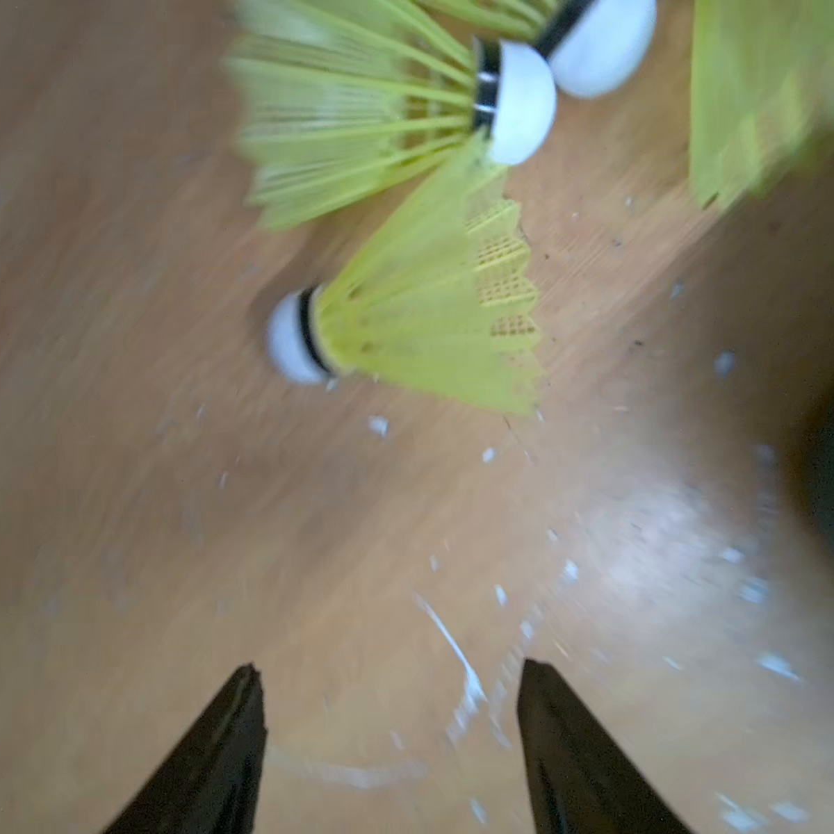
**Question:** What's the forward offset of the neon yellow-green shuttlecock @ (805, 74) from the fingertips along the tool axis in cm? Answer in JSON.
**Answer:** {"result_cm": 8.7}

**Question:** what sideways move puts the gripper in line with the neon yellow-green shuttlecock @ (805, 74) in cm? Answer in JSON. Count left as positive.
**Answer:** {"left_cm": -11.3}

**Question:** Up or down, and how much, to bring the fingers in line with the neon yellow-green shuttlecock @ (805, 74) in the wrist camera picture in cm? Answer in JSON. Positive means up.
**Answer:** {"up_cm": 10.9}

